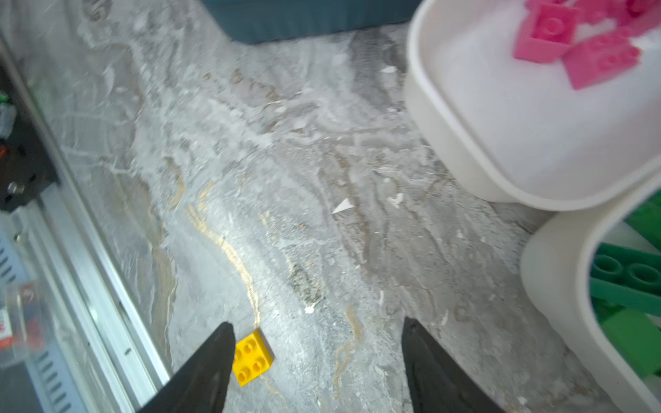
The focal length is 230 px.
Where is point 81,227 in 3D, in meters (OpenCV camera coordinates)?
(-0.254, 0.026, 0.249)

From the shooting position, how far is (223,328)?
0.086 metres

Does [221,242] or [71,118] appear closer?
[221,242]

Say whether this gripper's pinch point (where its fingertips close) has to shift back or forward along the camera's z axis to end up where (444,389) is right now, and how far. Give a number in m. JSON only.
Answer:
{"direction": "back", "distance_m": 0.031}

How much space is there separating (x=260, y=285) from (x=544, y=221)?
0.837 feet

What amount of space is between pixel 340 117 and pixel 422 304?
6.97 inches

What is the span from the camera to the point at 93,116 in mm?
260

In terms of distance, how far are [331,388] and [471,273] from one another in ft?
0.505

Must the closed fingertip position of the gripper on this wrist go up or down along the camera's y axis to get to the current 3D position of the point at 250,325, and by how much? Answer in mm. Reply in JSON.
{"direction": "down", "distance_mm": 58}

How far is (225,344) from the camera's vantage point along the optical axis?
82 mm

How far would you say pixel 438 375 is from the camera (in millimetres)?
66

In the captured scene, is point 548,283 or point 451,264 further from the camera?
point 451,264

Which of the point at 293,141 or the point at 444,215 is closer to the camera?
the point at 444,215

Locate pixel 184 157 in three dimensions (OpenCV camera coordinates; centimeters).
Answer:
(-13.7, -4.5, 24.1)

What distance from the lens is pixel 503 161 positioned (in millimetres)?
199

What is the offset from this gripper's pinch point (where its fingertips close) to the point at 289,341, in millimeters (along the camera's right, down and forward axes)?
(-22, 69, 116)

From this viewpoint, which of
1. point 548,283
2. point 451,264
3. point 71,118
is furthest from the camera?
point 71,118

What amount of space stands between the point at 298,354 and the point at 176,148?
228 mm

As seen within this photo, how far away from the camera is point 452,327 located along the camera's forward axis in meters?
0.195

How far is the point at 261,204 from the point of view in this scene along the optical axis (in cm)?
22.6

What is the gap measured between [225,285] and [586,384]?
0.309 metres

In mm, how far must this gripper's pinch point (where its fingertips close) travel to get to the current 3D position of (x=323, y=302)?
121

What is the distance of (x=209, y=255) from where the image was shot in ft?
0.747

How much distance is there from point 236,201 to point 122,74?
19.8 cm

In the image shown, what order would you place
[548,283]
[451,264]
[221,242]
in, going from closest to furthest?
[548,283], [451,264], [221,242]

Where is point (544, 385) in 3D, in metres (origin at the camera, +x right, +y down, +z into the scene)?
(0.185, 0.137, 0.184)

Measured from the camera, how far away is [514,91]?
20.4 centimetres
